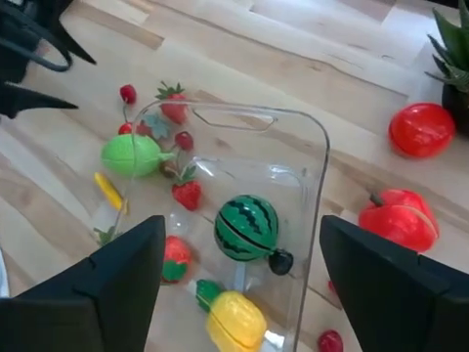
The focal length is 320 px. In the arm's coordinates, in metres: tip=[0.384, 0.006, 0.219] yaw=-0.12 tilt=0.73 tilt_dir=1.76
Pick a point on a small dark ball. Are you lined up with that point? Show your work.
Small dark ball: pixel (279, 259)
Where the gripper would land if lowered vertically: (291, 265)
Gap right in the picture ≈ -0.010 m
Gap up in the picture ≈ 0.006 m
Picture right, in the arm's axes = (cos(yaw), sin(yaw)) = (cos(-0.12), sin(-0.12)) = (0.993, -0.120)
Picture up, in the arm's axes = (-sin(yaw), cos(yaw)) = (0.120, 0.993)
Move = gap right × picture right + gap up × picture up = -0.010 × (0.993, -0.120) + 0.006 × (0.120, 0.993) = (-0.009, 0.007) m
Target = tip + move = (0.384, 0.006) + (-0.009, 0.007) = (0.375, 0.013) m
Distance to move = √((-0.009)² + 0.007²) = 0.011 m
Lined up (within 0.02 m)? 0.011 < 0.02, so yes
